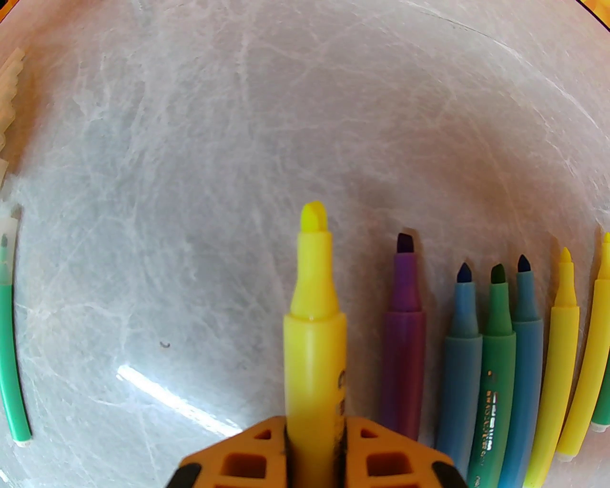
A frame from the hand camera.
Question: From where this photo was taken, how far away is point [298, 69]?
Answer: The camera is 11.8 cm from point [298, 69].

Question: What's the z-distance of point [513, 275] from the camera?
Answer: 11.2 cm, roughly.

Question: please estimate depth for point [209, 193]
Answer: Looks like 11.4 cm.

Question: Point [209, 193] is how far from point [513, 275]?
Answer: Straight line: 12.6 cm.

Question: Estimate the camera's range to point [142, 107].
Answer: Close to 11.7 cm.

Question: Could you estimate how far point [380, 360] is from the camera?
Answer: About 11.0 cm.

